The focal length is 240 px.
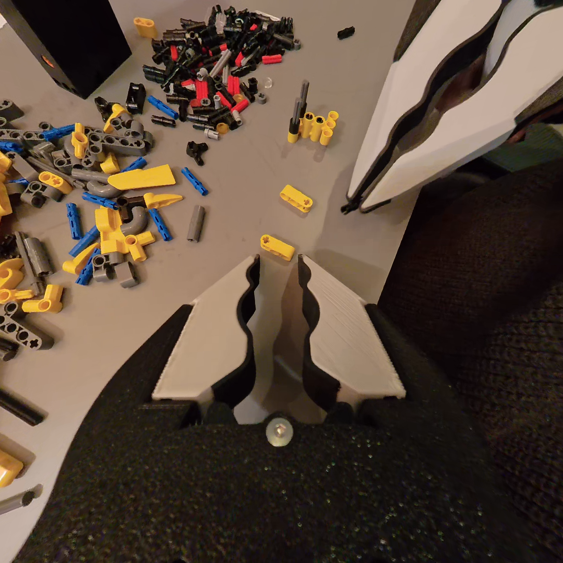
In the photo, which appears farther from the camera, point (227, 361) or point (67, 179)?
point (67, 179)

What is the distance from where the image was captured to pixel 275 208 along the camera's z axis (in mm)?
167

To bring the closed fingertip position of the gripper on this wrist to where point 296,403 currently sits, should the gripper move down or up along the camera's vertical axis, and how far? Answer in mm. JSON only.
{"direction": "down", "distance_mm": 86}

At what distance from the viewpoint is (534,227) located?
149 millimetres

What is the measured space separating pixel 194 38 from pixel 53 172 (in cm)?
14.2

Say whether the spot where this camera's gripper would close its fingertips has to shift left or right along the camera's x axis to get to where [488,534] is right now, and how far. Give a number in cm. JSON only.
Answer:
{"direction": "right", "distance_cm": 3.4}

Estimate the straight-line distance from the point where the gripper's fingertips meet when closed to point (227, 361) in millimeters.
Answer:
91

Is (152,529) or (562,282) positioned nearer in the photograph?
(152,529)

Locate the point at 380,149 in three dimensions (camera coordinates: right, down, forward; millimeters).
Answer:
(49, -65, 117)

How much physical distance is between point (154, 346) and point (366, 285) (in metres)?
0.13

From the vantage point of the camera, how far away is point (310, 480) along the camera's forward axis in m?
0.04

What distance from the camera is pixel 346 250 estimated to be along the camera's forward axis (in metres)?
0.16

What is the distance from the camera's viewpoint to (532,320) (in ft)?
0.36

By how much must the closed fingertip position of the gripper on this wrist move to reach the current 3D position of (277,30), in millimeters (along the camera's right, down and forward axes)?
(-3, -200, 49)

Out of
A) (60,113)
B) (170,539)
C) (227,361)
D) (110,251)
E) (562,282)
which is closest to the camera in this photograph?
(170,539)

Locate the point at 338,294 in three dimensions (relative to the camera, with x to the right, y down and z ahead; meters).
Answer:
(0.024, 0.006, 0.101)

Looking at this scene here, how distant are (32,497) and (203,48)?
30.5cm

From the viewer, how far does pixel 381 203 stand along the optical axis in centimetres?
12.5

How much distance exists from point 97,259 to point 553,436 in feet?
0.77

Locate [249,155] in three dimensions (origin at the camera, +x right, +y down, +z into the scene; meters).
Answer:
(-0.024, -0.093, 0.175)

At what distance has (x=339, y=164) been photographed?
0.18m

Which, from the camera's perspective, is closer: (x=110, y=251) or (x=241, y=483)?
(x=241, y=483)

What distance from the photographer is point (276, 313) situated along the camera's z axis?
150mm

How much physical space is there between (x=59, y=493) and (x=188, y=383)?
2.9 cm

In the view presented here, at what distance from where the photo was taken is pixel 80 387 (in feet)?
0.43

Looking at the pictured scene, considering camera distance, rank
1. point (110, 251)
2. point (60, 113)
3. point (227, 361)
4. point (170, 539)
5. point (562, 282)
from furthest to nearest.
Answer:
point (60, 113) > point (110, 251) > point (562, 282) > point (227, 361) > point (170, 539)

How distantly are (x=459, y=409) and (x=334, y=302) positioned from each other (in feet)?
0.16
